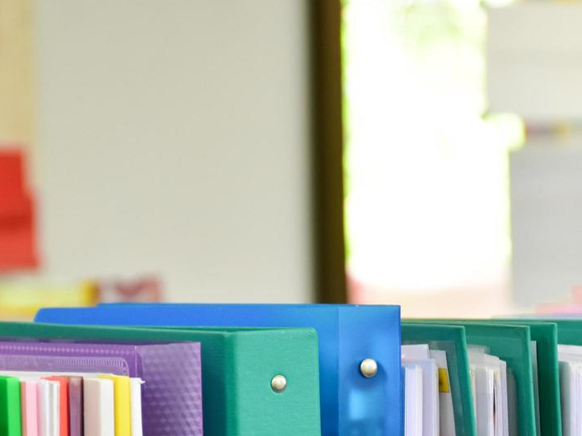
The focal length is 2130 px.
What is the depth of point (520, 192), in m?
3.681
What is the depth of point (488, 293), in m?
3.657
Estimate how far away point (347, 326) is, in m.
1.398
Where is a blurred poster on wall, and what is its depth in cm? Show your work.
Pixel: (554, 218)
Edge pixels: (547, 301), (561, 137)
Size in pixels = √((561 - 547)² + (301 - 137)²) = 165 px
Physical size ≈ 28.8 cm
Distance from the camera = focal length · physical size / size in pixels = 2130 · 28.8 / 165 = 371.8 cm
